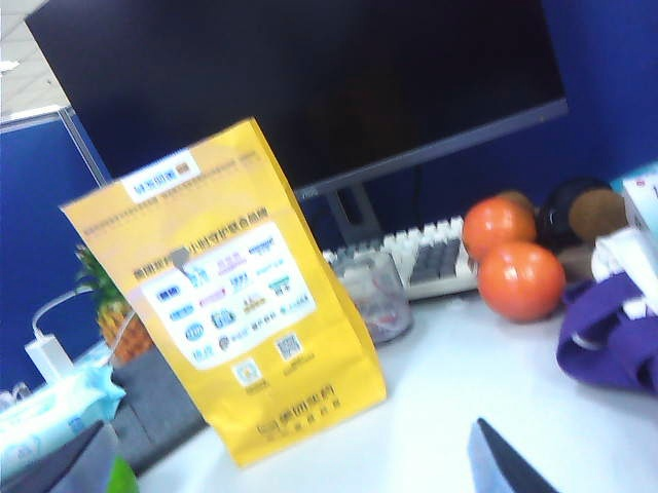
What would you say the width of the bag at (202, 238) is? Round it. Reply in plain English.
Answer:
Approximately 6 inches.
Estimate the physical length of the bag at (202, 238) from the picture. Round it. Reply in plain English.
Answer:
Looks like 11 inches.
